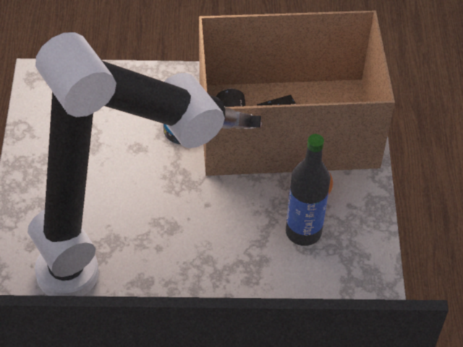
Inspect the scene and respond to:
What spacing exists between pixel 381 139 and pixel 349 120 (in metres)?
0.10

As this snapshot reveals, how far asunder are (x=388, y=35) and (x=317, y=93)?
46.85 inches

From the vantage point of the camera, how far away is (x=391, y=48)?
3576mm

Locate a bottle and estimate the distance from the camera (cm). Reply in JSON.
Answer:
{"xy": [308, 196], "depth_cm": 211.0}

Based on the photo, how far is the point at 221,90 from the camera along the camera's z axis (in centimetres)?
249.6

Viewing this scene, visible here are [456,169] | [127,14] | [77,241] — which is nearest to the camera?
[77,241]

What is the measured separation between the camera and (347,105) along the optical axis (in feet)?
7.21

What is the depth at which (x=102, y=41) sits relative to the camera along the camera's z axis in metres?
3.56

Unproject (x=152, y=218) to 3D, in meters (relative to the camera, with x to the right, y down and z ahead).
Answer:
(-0.165, 0.094, 2.282)

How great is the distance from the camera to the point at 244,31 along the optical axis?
2.37 m

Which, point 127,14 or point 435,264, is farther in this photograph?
point 127,14

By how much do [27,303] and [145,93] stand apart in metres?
0.40

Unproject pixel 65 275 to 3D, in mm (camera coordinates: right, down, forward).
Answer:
(-318, 196, 2095)

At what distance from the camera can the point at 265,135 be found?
88.78 inches

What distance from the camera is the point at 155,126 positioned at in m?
2.43

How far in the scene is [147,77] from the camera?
1.88 m

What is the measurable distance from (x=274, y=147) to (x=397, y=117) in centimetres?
119.4

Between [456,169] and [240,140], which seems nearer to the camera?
[240,140]
